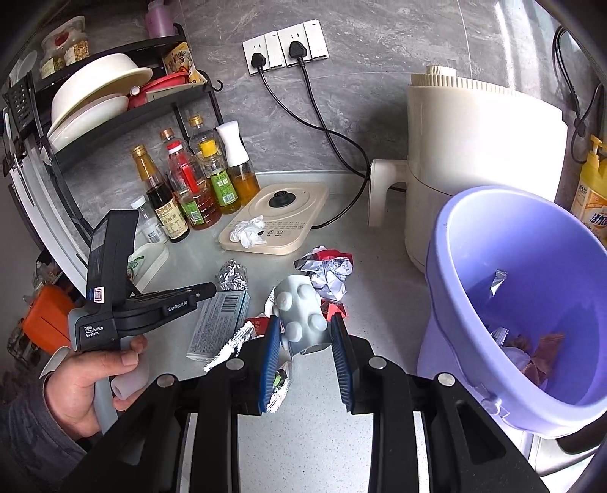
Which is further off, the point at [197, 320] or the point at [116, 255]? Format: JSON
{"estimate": "point at [197, 320]"}
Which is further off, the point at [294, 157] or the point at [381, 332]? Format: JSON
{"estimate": "point at [294, 157]"}
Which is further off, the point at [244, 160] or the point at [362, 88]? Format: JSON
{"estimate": "point at [244, 160]"}
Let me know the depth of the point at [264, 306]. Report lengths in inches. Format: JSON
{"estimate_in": 12.4}
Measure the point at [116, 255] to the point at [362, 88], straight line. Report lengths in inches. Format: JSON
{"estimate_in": 17.4}
